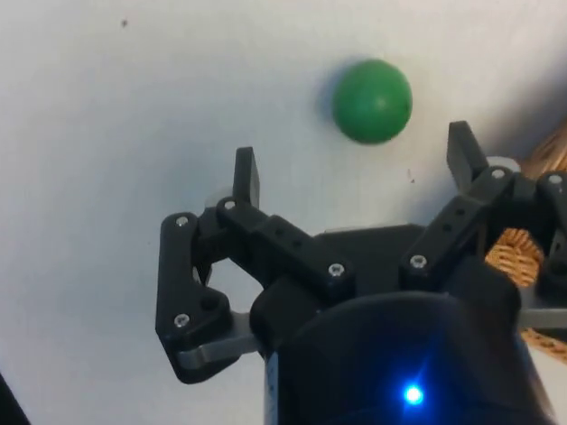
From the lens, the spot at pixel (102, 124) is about 33 centimeters away.
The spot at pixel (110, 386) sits 47 centimeters from the camera.
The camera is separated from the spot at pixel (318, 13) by 29 centimeters.
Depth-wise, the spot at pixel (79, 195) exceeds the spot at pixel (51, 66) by 5 centimeters.
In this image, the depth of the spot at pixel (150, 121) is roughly 33 centimeters.
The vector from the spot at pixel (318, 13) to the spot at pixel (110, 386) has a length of 35 centimeters.
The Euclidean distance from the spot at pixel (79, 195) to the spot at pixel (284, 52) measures 16 centimeters.
